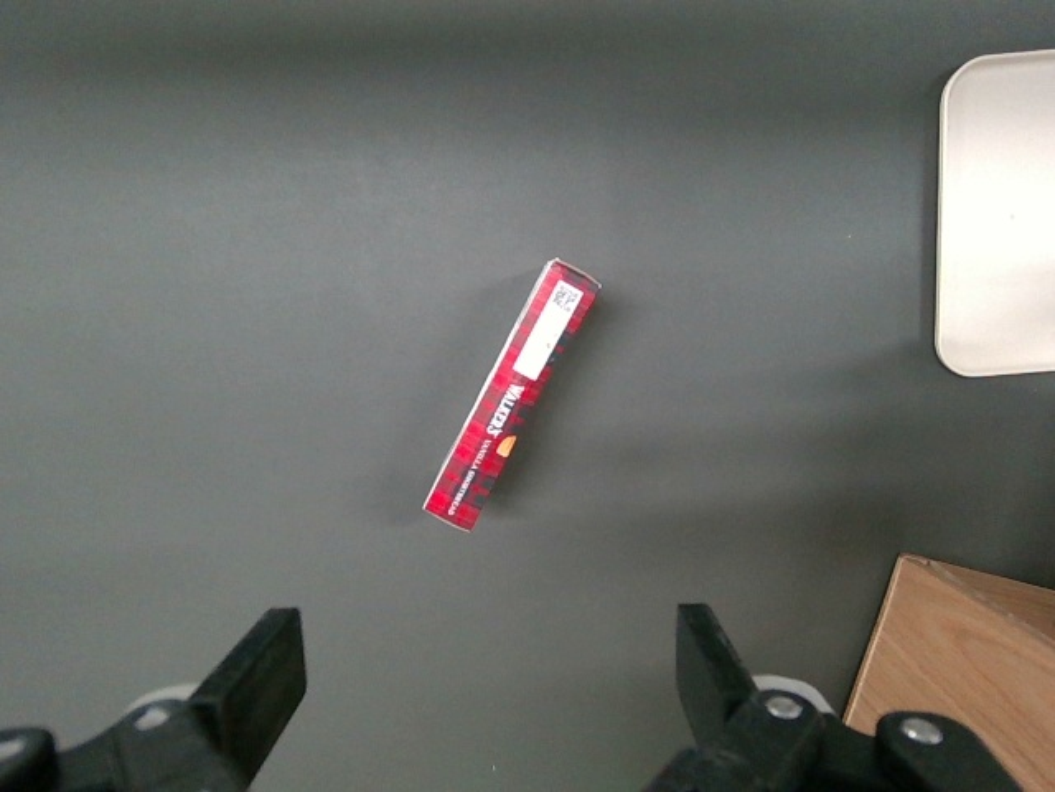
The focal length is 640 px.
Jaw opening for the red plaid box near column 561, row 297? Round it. 4 cm
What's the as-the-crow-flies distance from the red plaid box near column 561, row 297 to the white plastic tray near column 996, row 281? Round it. 39 cm
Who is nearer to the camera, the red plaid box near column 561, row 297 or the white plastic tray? the red plaid box
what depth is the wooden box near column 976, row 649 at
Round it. 48 cm
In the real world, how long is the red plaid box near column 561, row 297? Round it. 21 cm
